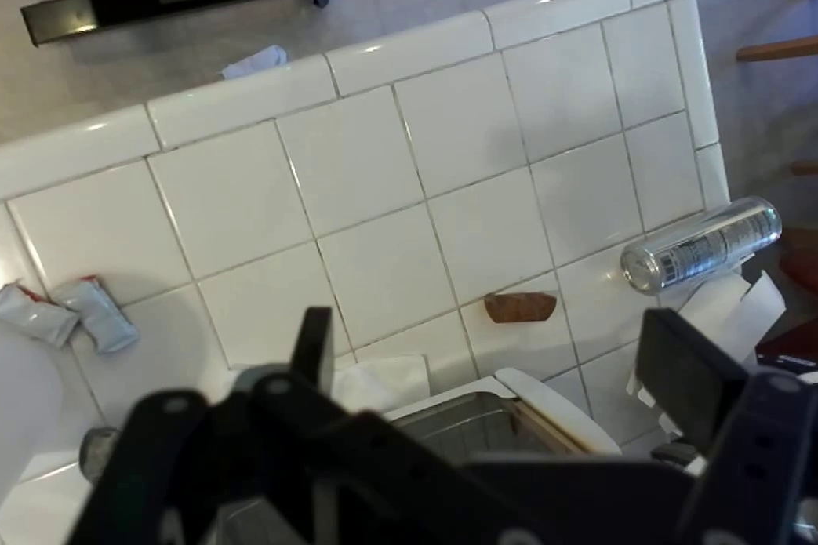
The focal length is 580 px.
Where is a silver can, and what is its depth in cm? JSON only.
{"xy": [702, 243], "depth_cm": 56.6}
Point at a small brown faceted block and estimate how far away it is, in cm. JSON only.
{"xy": [521, 307], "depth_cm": 56.4}
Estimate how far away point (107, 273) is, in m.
0.48
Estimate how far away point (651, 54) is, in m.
0.58
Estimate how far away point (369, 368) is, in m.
0.55
